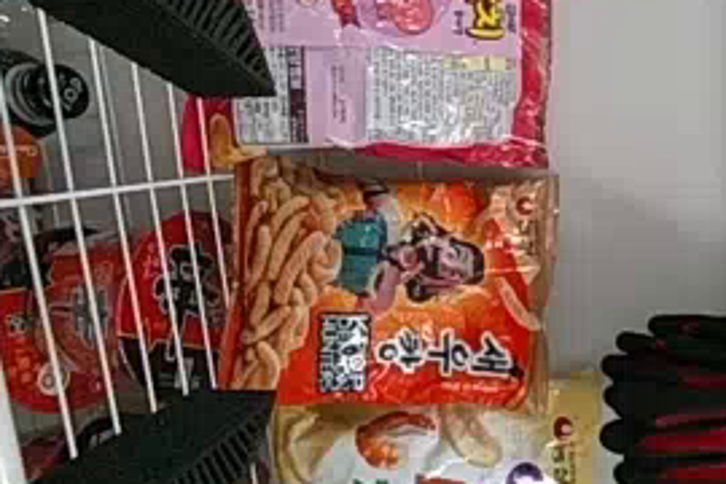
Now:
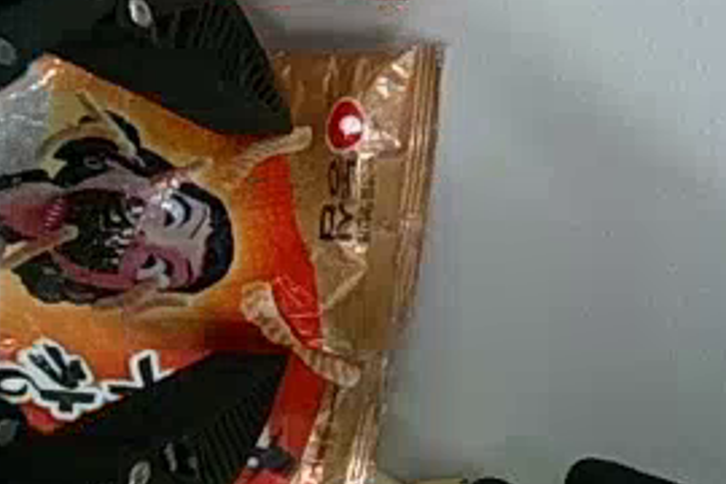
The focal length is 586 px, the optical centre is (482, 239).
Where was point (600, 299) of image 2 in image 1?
[633, 270]
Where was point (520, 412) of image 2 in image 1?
[605, 328]
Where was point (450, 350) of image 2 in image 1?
[569, 309]
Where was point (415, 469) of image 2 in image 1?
[556, 373]
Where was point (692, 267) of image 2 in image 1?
[665, 250]
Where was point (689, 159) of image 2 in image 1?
[658, 213]
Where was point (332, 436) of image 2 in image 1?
[537, 351]
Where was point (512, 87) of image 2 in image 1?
[587, 196]
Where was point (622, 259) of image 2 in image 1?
[639, 253]
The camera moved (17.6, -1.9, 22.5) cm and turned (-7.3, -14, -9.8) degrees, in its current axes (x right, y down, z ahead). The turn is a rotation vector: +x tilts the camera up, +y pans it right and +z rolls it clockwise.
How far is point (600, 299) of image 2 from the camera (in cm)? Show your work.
Match in image 1: (633, 270)
Lens distortion: small
With the camera's turn undone = (633, 270) rotated by (7.3, 14, 9.8) degrees = (797, 235)
Shift in x = 797 − 600 = 197 px
Pixels from centre = 797 − 482 = 315 px
Depth = (focal length × move right − pixels from centre × move ahead) ÷ shift = (586 × 17.6 − 315 × 22.5) ÷ 197 = (10313.6 − 7087.5) ÷ 197 = 3226.1 ÷ 197 = 16.4 cm
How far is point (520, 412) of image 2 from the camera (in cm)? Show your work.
Match in image 1: (605, 328)
Lens distortion: small
With the camera's turn undone = (605, 328) rotated by (7.3, 14, 9.8) degrees = (750, 291)
Shift in x = 750 − 520 = 230 px
Pixels from centre = 750 − 482 = 268 px
Depth = (focal length × move right − pixels from centre × move ahead) ÷ shift = (586 × 17.6 − 268 × 22.5) ÷ 230 = (10313.6 − 6030) ÷ 230 = 4283.6 ÷ 230 = 18.6 cm
